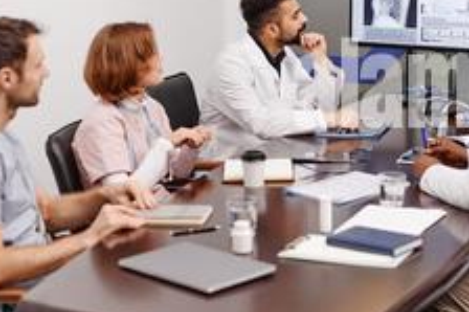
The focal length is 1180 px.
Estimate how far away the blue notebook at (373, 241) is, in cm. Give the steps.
Opposite edges: (330, 234), (417, 248)
Physical size ≈ 22.7 cm
Apparent size = √((417 − 330)² + (248 − 234)²) = 88 px
Distance = focal length × physical size / apparent size = 1180 × 22.7 / 88 = 304.4 cm
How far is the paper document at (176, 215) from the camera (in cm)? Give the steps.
Opposite edges: (140, 214), (212, 214)
Physical size ≈ 20.3 cm
Apparent size = 212 − 140 = 72 px
Distance = focal length × physical size / apparent size = 1180 × 20.3 / 72 = 332.7 cm
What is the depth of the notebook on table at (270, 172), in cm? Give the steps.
Opposite edges: (222, 170), (294, 170)
Physical size ≈ 23.3 cm
Apparent size = 294 − 222 = 72 px
Distance = focal length × physical size / apparent size = 1180 × 23.3 / 72 = 381.9 cm
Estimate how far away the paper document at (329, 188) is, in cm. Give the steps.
Opposite edges: (291, 194), (380, 177)
Physical size ≈ 27.8 cm
Apparent size = √((380 − 291)² + (194 − 177)²) = 91 px
Distance = focal length × physical size / apparent size = 1180 × 27.8 / 91 = 360.5 cm
